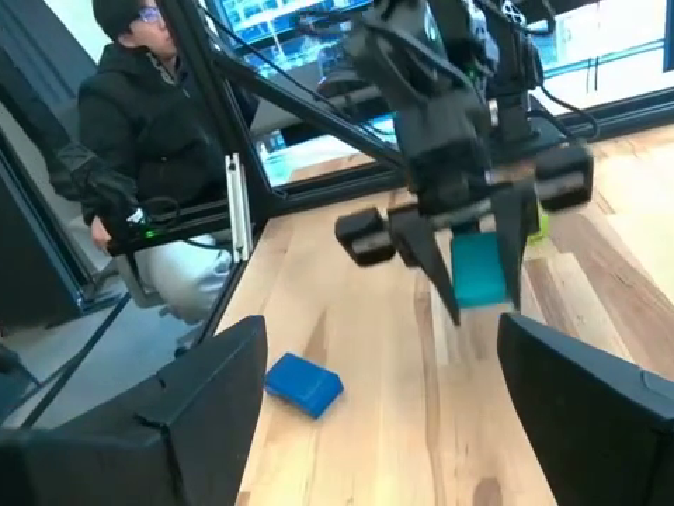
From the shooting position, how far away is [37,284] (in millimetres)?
2508

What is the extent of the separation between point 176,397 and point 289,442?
0.951 ft

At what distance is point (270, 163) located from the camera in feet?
2.212

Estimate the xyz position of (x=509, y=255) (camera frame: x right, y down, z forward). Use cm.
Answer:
(11.2, 0.1, 29.2)

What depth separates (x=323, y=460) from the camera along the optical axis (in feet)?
1.018

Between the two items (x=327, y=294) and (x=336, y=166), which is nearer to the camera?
(x=327, y=294)

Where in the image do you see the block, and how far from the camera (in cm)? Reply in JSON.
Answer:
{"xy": [483, 270], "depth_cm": 30.4}

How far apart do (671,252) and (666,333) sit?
9.8 centimetres

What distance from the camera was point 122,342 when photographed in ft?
6.960

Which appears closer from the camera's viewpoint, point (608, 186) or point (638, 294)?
point (638, 294)

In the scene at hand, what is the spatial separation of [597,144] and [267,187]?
438mm

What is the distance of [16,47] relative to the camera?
2.305m

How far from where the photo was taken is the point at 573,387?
0.076 meters

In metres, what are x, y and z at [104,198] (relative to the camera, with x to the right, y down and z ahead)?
(-0.365, -0.085, 0.723)

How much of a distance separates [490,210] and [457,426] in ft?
0.488

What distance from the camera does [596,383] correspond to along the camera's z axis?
71 millimetres

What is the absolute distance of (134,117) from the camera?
132.8 cm

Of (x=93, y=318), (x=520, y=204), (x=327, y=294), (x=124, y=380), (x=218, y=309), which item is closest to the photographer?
(x=520, y=204)
